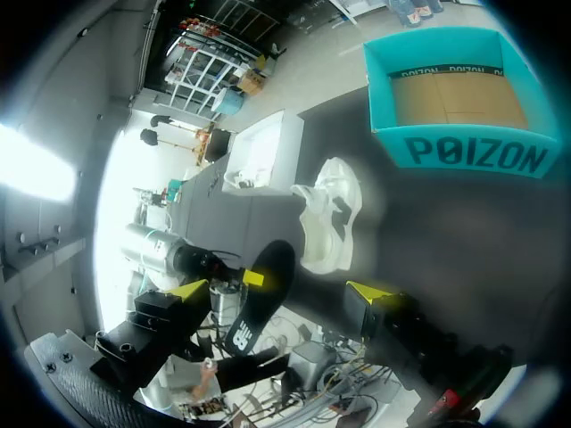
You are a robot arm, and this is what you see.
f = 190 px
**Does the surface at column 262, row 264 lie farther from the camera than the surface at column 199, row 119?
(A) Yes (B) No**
(B) No

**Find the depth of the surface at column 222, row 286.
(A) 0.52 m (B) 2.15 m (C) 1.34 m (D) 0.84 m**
(B) 2.15 m

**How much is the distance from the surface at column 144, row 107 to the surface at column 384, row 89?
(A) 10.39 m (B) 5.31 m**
(B) 5.31 m

